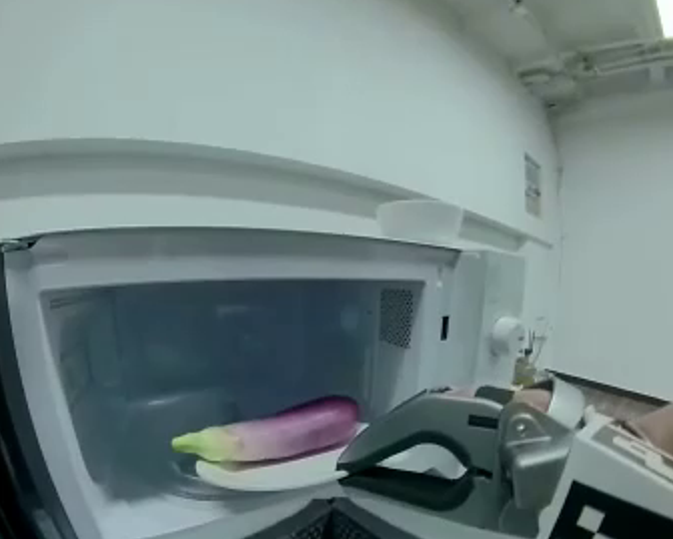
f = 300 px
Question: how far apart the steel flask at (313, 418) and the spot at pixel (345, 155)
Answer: This image doesn't seem to have a steel flask in it.

Question: At which pixel can you see the eggplant, and how far away, in centimetres?
Answer: (281, 429), 20.7 centimetres

Question: From the camera's point of view, is the spot at pixel (69, 349) more than 40 centimetres away?
Answer: no

